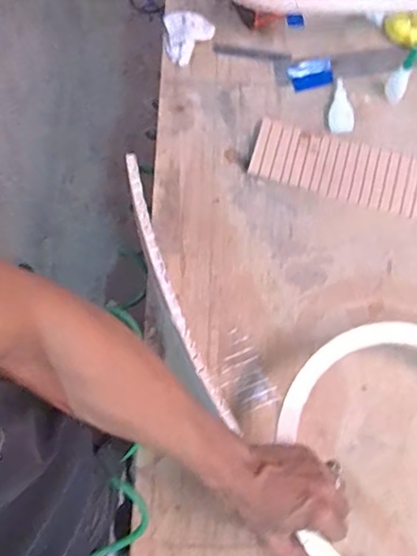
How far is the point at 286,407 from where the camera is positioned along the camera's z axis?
567mm

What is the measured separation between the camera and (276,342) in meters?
0.685

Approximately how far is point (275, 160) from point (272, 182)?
0.108 ft

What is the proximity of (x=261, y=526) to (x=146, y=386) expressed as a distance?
185 mm

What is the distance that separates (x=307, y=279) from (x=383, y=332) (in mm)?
140

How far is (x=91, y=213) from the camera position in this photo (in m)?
1.592

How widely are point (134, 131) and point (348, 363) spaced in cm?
121.3

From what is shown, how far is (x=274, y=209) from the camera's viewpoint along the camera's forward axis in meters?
0.735

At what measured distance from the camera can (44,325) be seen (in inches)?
14.47

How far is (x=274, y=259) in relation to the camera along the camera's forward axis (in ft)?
2.353

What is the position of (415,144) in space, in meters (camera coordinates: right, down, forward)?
(0.302, -0.192, 0.761)

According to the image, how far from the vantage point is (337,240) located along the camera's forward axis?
2.381ft

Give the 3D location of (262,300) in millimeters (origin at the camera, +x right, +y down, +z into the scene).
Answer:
(73, 30, 700)

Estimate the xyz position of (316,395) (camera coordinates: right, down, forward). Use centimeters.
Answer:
(13.7, 14.9, 66.4)

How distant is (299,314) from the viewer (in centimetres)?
69.7

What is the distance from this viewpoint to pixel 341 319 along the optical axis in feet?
2.280
